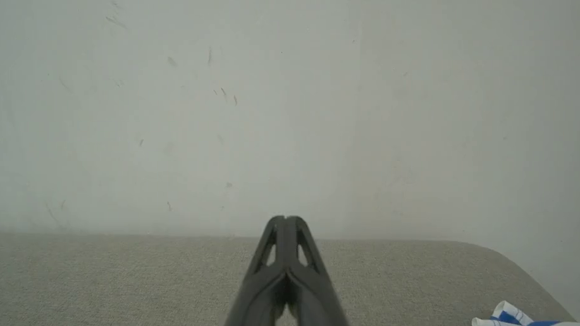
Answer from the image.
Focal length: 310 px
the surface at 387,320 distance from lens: 0.29 m.
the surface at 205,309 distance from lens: 0.30 m.
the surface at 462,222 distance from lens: 0.56 m.
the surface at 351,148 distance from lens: 0.53 m.
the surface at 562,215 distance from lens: 0.54 m.
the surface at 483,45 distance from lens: 0.46 m.
